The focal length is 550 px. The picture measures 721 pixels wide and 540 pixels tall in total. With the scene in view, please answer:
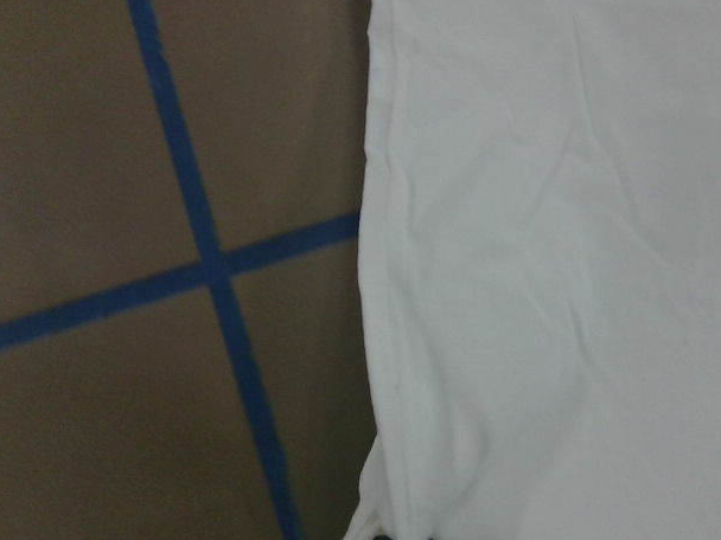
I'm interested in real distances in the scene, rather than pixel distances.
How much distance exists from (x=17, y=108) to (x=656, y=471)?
0.301m

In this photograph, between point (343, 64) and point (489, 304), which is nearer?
point (489, 304)

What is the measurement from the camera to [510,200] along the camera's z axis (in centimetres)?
22.3

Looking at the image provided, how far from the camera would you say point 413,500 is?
176 mm

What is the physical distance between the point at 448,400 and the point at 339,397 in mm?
44

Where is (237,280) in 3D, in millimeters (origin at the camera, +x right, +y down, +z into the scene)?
(-49, 4, 223)

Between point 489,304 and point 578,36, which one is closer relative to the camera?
point 489,304

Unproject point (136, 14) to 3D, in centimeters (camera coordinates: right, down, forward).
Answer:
(-9.9, -11.3, 24.4)

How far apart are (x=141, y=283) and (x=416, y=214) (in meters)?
0.114

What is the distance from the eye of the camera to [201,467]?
0.213 meters

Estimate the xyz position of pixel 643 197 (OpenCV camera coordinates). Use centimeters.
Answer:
(11.7, -3.0, 22.7)

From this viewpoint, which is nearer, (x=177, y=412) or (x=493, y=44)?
(x=177, y=412)

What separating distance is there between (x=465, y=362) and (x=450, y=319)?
0.017 metres

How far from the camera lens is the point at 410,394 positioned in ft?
0.622

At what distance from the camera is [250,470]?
8.35 inches

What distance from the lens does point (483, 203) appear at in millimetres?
221

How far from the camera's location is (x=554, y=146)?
9.01 inches

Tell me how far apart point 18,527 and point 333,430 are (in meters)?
0.128

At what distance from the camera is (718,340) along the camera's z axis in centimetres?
21.5

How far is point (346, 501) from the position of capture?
208mm

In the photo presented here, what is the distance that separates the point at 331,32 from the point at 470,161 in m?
0.084
